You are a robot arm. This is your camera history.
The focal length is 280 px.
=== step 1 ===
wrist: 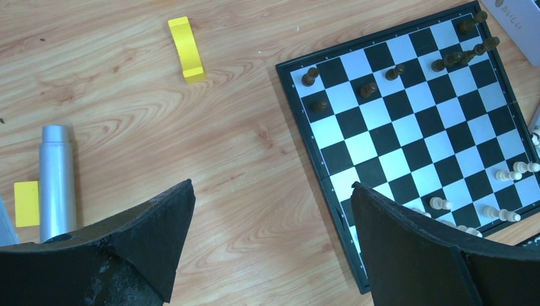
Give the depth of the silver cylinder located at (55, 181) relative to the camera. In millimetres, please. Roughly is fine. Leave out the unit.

307

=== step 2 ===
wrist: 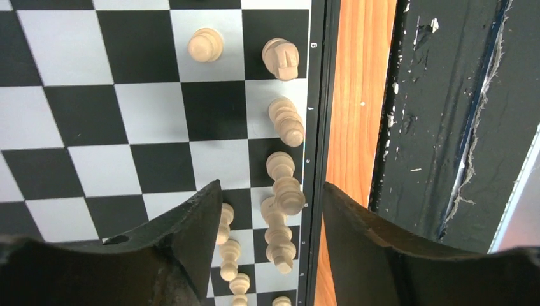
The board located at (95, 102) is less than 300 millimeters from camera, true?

yes

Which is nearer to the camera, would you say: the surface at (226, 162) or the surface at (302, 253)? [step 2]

surface at (226, 162)

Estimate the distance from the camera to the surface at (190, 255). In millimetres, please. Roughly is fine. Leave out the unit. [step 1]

349

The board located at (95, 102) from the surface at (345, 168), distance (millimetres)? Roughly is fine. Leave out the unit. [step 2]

170

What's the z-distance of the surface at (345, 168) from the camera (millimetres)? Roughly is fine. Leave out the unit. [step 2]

211

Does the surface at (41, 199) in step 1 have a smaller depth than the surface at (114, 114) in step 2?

no

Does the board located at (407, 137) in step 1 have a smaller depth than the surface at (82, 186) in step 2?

no

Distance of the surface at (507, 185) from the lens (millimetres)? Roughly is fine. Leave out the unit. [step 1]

385

